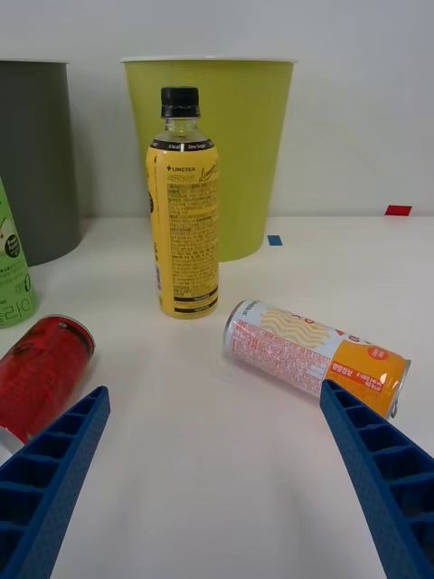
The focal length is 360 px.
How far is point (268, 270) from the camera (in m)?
0.455
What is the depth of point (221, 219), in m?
0.436
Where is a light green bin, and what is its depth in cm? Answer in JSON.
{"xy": [244, 111], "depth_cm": 37.1}
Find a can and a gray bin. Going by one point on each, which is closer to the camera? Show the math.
Can: at (296, 350), depth ≈ 25.8 cm
Gray bin: at (36, 161), depth ≈ 41.1 cm
Depths: 25.8 < 41.1
Answer: can
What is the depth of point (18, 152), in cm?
39.0
